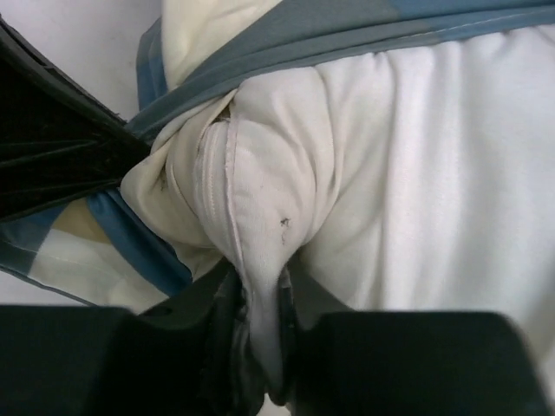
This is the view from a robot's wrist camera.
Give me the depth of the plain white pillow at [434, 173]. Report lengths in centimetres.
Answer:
14.6 centimetres or so.
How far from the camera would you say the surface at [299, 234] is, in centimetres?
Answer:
That's 12.0 centimetres.
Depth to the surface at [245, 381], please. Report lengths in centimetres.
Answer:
10.3 centimetres from the camera.
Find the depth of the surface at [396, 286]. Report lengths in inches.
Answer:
Roughly 5.4 inches from the viewpoint.
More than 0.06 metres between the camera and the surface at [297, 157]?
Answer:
Yes
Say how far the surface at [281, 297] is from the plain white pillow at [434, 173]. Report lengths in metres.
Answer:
~0.093 metres
